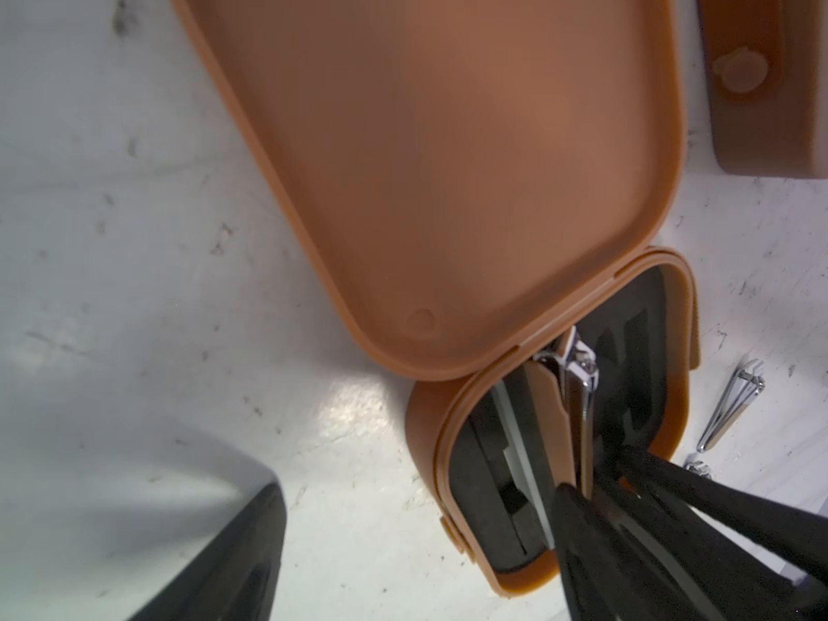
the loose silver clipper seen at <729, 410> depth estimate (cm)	20.9
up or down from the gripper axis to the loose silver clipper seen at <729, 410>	down
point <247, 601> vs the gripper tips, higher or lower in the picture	lower
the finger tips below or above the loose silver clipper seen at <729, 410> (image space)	below
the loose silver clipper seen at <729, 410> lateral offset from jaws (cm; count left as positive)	-18.4
